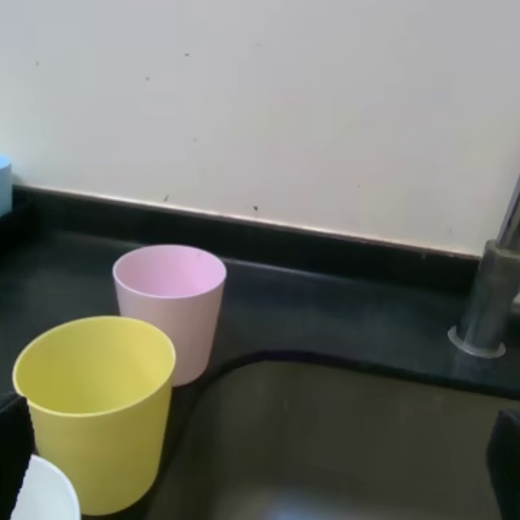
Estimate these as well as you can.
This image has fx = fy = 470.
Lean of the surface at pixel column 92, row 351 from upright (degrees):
14
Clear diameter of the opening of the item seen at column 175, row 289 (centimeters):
6.3
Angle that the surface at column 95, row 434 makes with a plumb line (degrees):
2
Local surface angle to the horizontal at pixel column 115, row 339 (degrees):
72
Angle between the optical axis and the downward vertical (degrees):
63
